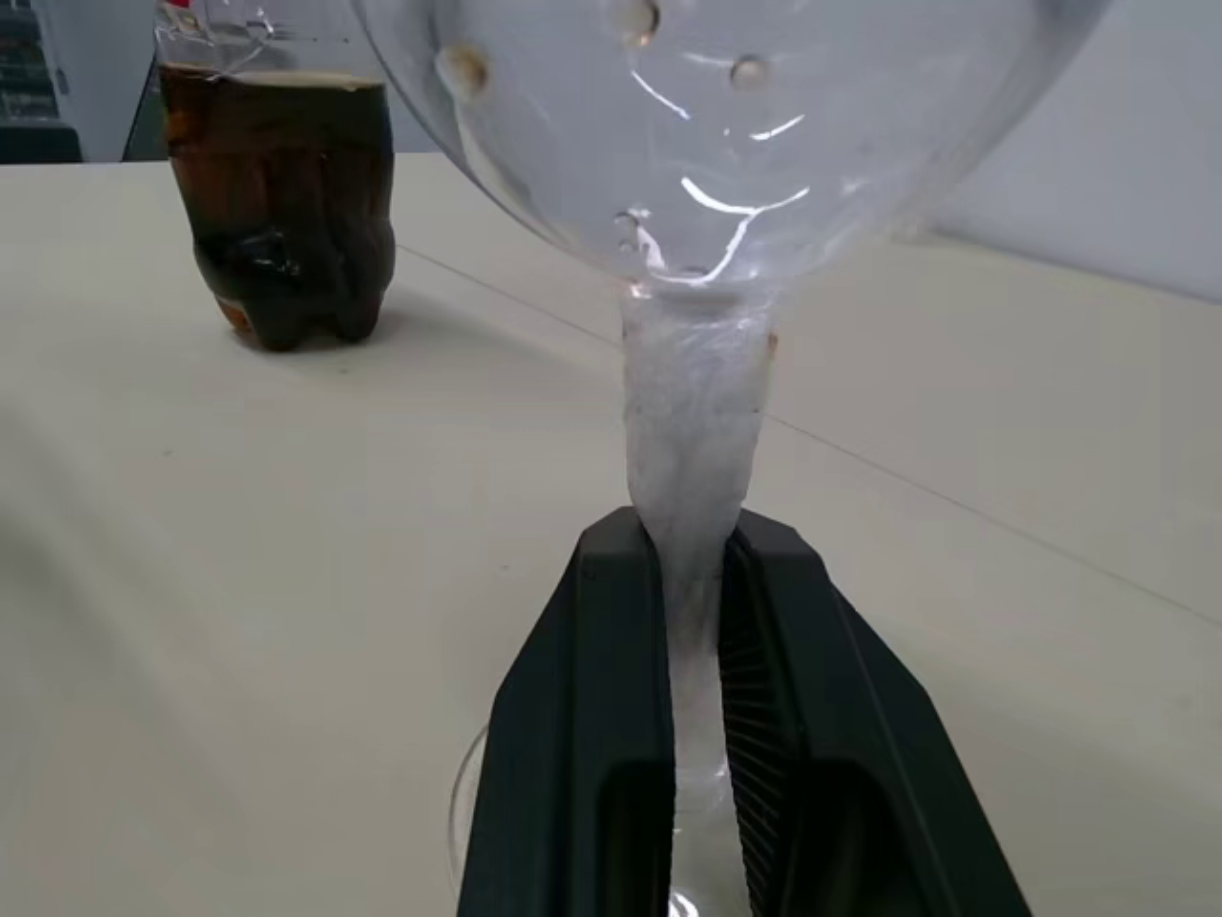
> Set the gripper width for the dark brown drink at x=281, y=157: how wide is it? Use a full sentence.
To fit around the dark brown drink at x=281, y=157, the fingers should spread 6.4cm.
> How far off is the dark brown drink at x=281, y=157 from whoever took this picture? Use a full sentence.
The dark brown drink at x=281, y=157 is at a depth of 23.7cm.
